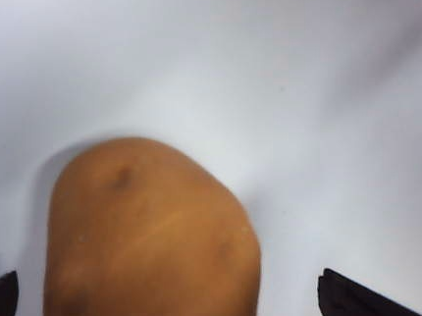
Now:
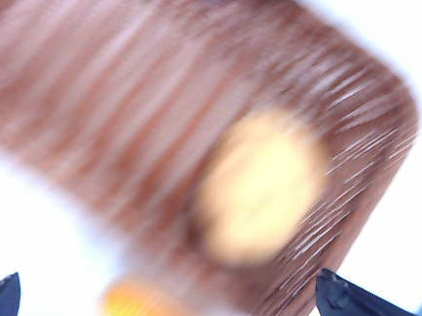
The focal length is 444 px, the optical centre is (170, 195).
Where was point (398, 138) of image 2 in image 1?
out of view
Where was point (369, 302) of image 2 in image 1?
on the gripper
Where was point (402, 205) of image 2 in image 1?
out of view
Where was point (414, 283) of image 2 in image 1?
out of view
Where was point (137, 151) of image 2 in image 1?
out of view
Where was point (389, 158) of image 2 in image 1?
out of view
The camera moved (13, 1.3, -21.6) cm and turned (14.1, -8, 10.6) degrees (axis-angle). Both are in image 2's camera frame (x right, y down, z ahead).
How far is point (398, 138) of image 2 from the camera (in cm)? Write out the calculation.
Match in image 1: out of view, so can't triangulate
Estimated depth ≈ 33.5 cm
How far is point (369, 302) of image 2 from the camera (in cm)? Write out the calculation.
Match in image 1: it moves with the camera, so can't triangulate
Estimated depth ≈ 9.8 cm
